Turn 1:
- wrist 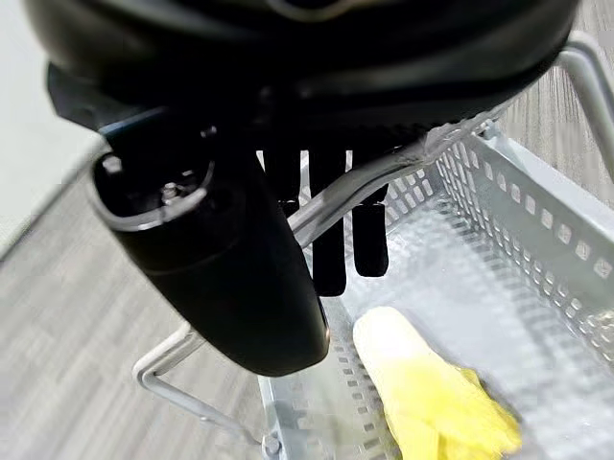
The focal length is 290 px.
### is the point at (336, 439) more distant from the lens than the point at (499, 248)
Nope.

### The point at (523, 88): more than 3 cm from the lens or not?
Yep.

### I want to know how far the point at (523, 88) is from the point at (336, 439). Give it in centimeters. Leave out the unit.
29.2

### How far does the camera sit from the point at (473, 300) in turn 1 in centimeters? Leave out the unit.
34.1

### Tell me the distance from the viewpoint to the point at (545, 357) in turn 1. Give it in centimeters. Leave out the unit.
28.3

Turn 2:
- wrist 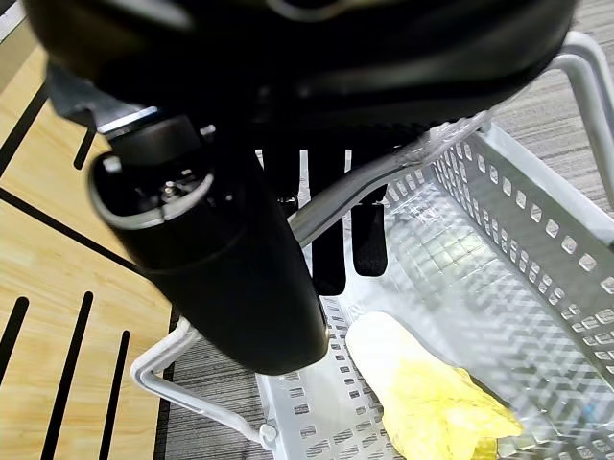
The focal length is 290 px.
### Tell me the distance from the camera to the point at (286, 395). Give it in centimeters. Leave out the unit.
26.2

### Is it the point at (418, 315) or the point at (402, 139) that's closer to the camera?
point at (402, 139)

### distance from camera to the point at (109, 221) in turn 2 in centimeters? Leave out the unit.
5.6

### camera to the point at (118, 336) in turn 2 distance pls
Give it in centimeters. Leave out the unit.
51.9

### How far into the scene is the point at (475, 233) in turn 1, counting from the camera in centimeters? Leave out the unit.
36.3

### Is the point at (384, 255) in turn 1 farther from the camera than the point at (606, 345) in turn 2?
Nope.

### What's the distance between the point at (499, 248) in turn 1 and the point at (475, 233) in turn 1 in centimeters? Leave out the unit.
3.7

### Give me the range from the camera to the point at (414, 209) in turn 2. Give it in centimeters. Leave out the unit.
42.3

